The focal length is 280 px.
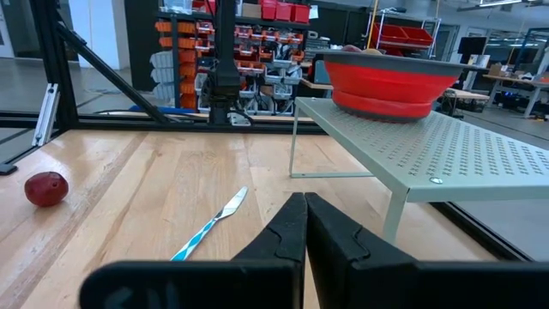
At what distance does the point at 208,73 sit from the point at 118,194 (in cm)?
38.9

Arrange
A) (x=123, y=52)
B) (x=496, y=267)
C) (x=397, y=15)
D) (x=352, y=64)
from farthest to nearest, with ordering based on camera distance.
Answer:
1. (x=397, y=15)
2. (x=123, y=52)
3. (x=352, y=64)
4. (x=496, y=267)

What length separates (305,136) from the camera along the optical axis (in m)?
0.779

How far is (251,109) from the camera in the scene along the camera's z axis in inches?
98.88

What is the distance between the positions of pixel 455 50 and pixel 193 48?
16.559 ft

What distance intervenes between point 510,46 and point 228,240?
21.536 ft

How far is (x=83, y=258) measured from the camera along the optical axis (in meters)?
0.304

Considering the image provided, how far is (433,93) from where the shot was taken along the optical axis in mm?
347

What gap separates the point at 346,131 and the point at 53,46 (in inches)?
26.07

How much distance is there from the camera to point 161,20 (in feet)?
8.765

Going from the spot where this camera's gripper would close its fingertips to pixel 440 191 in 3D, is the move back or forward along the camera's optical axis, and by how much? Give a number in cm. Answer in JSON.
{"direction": "forward", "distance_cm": 9.0}

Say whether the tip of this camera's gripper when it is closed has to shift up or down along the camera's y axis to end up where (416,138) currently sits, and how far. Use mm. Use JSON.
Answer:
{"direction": "up", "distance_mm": 38}

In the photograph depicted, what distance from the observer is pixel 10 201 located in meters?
0.389

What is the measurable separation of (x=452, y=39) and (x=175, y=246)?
6.370m

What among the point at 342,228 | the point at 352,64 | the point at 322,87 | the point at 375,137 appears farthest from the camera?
the point at 322,87

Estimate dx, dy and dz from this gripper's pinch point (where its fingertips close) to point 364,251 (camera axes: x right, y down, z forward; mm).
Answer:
(9, 3, -49)

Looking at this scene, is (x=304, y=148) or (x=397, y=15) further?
(x=397, y=15)

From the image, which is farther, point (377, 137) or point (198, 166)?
point (198, 166)

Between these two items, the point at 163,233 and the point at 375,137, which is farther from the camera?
the point at 163,233

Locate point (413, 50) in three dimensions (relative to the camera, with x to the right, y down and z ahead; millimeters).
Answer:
(2621, -2017, 5239)

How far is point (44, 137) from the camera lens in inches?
22.77

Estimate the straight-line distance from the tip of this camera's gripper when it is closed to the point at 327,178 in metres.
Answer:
0.444

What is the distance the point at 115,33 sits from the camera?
14.567 ft

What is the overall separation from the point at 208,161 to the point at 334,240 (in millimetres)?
524

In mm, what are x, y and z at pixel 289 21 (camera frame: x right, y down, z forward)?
(111, -1106, 2272)

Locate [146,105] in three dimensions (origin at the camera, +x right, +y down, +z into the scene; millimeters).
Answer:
(-324, -126, 684)

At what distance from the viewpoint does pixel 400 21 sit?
5279mm
